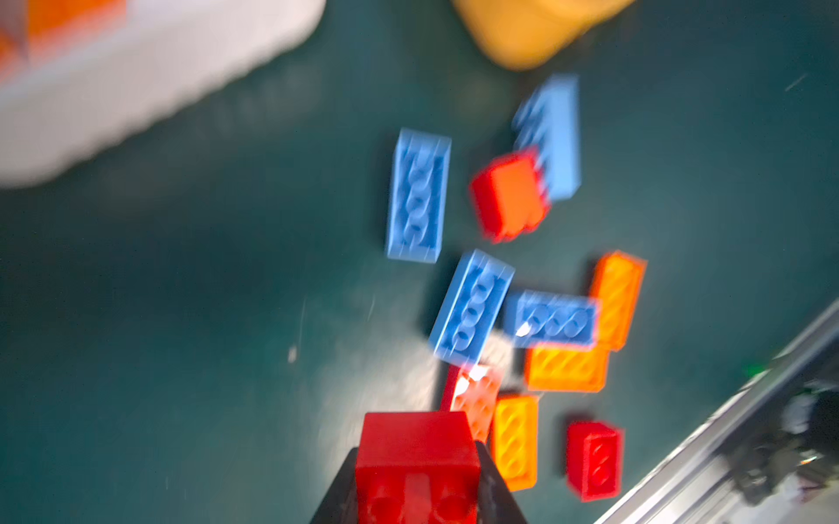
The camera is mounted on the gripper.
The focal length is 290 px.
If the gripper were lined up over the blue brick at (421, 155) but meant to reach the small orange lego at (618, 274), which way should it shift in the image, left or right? right
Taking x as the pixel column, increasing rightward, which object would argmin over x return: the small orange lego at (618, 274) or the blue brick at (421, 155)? the blue brick
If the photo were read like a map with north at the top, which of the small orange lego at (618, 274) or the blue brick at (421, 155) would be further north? the blue brick
